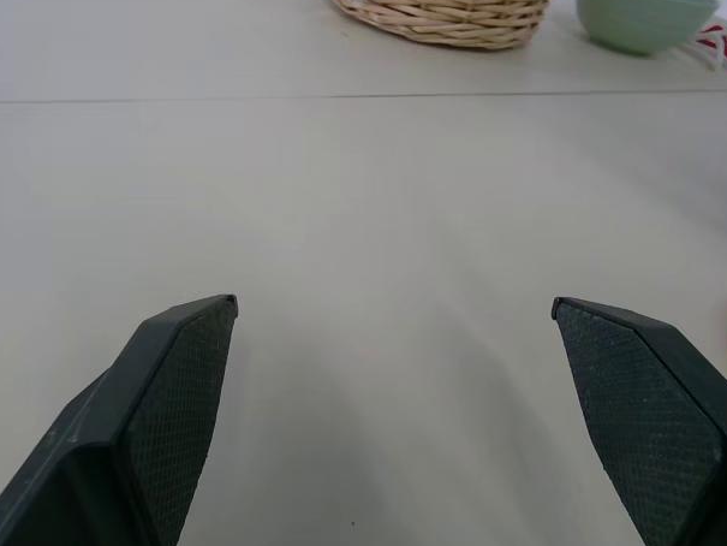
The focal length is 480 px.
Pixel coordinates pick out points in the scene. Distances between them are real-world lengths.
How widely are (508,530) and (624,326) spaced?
63 millimetres

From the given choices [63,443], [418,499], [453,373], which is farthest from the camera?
[453,373]

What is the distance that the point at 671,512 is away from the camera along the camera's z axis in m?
0.06

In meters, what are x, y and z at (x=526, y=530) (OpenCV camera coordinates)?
(0.039, 0.062, 0.114)

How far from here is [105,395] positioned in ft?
0.20

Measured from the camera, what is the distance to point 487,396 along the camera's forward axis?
13.9 cm

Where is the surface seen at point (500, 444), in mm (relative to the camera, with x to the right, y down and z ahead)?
(37, 47, 129)

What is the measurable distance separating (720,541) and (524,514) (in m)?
0.06

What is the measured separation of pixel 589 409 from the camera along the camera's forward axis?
0.09m

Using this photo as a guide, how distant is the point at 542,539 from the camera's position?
11.2cm

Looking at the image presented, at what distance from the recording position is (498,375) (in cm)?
14.3

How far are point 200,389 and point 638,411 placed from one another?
0.232 ft

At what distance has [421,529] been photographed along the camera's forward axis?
0.364 ft

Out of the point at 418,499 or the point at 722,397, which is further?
the point at 418,499

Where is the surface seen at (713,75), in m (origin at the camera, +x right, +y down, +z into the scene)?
(0.332, -0.188, 0.447)

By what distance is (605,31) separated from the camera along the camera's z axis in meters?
0.44

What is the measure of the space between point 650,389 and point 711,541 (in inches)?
0.79

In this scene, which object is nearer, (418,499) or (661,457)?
(661,457)

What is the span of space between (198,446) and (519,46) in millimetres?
428

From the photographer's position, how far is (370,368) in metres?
0.14

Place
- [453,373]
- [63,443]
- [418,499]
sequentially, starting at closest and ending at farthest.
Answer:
[63,443], [418,499], [453,373]
